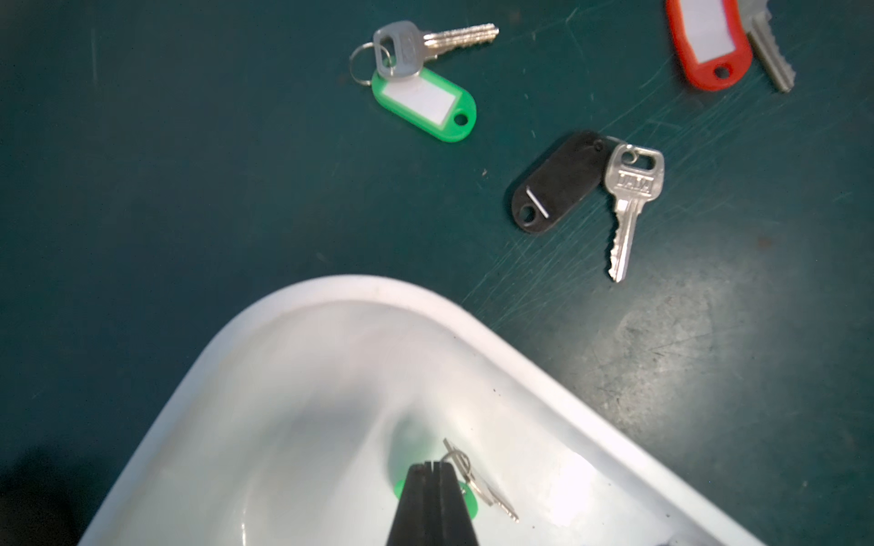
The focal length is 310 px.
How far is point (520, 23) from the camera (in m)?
0.13
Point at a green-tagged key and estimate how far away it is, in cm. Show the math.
Position in the image: (426, 99)
Opposite edges: (410, 123), (437, 75)
Size in the image = √((437 - 410)² + (123 - 75)²) = 55 px
Physical size ≈ 2.2 cm
Distance = focal length · physical size / size in the image = 310 · 2.2 / 55 = 12.4 cm
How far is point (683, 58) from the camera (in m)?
0.12
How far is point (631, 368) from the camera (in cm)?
13.1
